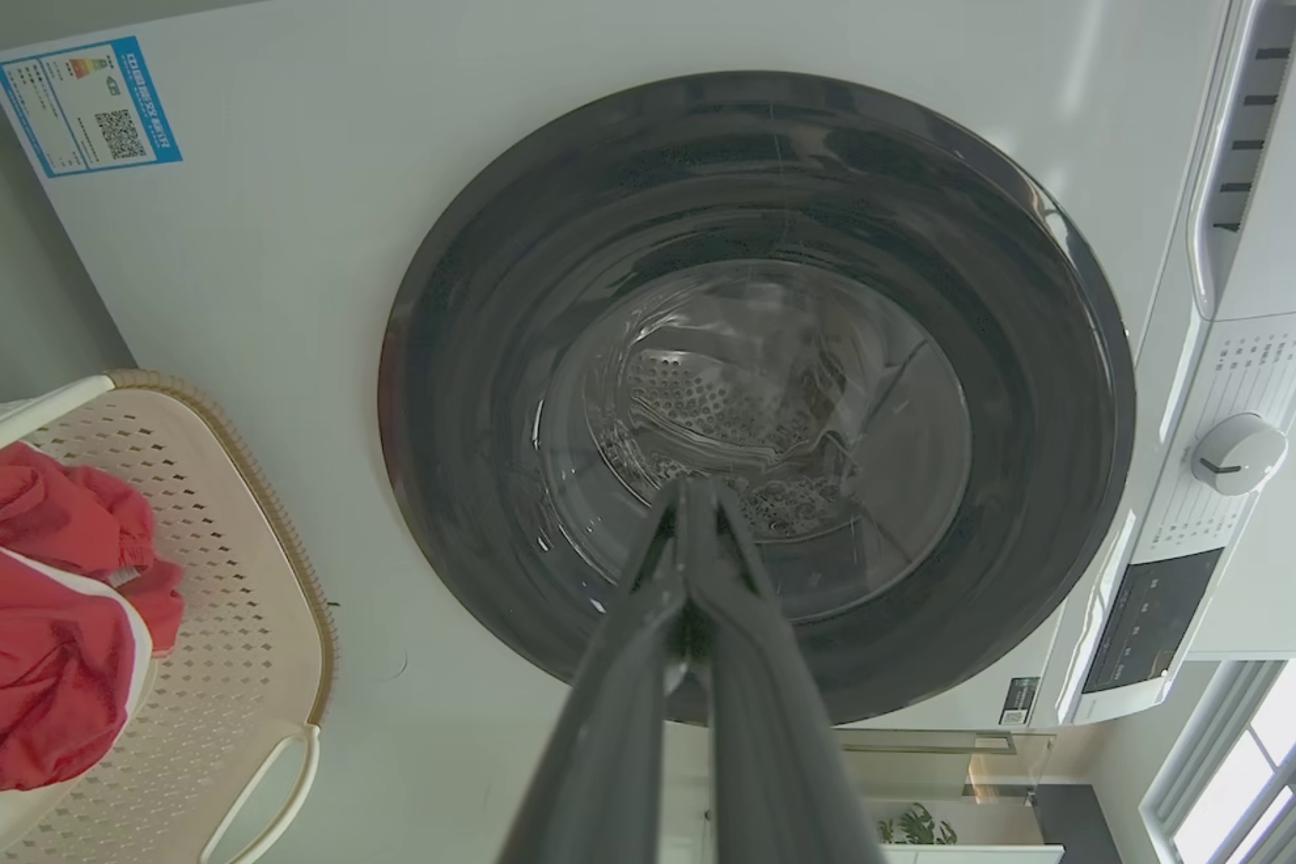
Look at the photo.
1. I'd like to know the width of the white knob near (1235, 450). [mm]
51 mm
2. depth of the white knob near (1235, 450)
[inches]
Approximately 16.7 in.
